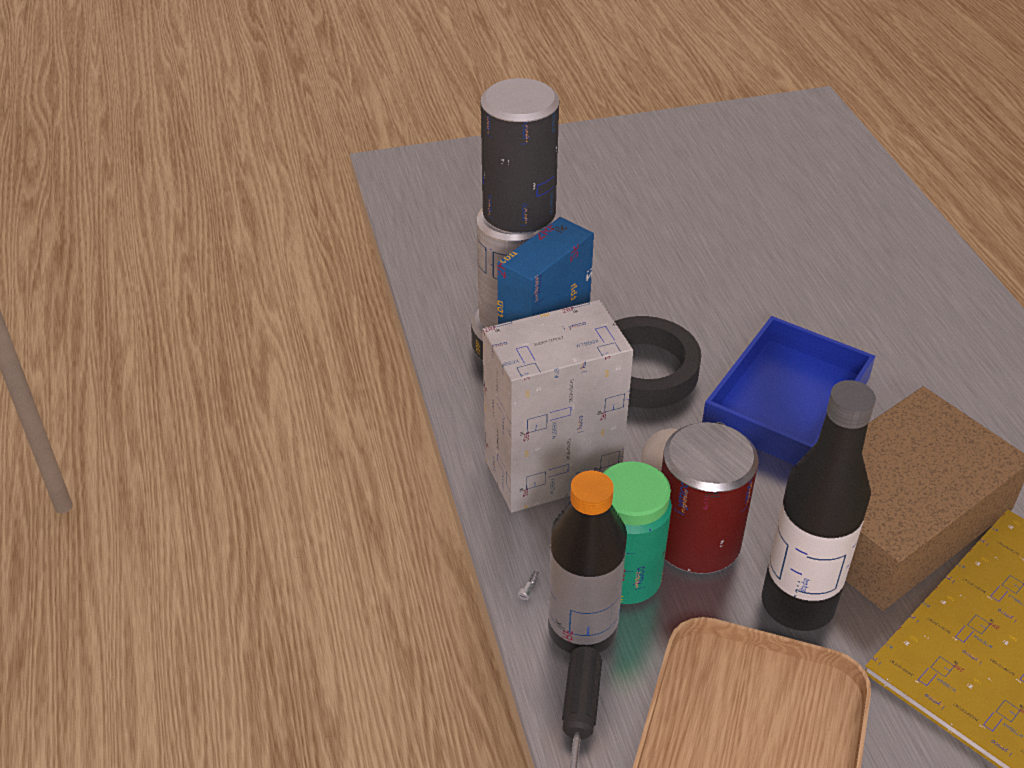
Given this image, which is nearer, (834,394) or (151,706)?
(834,394)

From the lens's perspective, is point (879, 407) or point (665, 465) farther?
point (879, 407)

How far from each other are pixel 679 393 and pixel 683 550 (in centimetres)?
20.3

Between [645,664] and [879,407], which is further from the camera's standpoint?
[879,407]

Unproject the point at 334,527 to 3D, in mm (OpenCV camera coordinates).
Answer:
(-278, 225, 1938)

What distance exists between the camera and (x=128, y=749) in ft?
5.440

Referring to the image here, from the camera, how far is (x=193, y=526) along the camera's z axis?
193.9 centimetres

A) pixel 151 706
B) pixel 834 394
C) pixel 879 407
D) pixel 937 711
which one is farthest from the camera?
pixel 151 706

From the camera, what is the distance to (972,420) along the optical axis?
1.059m

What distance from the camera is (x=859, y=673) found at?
0.931 m

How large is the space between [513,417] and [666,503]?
0.470ft

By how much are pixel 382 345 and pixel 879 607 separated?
138.5cm

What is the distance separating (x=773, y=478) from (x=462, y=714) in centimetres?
76.7

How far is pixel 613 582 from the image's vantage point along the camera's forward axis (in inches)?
35.79

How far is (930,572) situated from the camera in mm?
1017

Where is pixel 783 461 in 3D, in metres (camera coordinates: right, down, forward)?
(0.244, 0.070, 1.112)

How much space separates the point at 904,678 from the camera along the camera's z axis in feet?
3.072

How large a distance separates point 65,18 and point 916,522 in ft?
9.259

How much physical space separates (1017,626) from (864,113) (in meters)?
2.065

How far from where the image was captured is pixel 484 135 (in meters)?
1.043

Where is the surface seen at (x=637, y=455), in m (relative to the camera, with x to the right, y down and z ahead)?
(0.113, 0.065, 1.117)

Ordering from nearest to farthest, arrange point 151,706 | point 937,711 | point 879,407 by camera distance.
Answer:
point 937,711 < point 879,407 < point 151,706

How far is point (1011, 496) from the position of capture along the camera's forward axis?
41.14 inches
